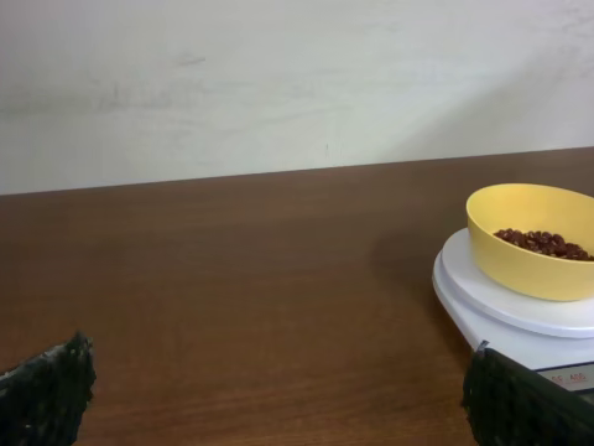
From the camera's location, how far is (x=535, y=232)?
1.209 feet

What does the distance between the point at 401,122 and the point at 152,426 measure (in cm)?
52.4

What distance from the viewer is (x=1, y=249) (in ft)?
1.502

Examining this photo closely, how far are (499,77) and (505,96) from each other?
0.109 ft

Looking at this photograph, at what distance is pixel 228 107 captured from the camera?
572 mm

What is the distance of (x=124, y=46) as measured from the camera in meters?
0.514

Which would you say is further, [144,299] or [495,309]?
[144,299]

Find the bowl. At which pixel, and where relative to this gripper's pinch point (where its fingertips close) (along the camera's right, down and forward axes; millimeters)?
(557, 275), offset (181, 2, 182)

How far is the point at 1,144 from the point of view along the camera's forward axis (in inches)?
21.77

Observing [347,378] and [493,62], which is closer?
[347,378]

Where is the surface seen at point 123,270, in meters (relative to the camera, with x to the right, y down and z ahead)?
(-0.183, 0.050, 0.416)

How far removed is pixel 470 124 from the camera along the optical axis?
0.635 metres

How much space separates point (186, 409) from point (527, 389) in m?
0.252

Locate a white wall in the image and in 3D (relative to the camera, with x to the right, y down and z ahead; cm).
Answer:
(261, 74), at (-4.9, -20.5, 55.6)

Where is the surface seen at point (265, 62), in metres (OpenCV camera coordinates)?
(-0.044, -0.219, 0.549)

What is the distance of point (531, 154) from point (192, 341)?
2.011 feet

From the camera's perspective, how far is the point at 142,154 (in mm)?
589

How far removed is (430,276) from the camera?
1.296 ft

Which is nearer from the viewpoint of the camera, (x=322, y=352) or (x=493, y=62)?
(x=322, y=352)
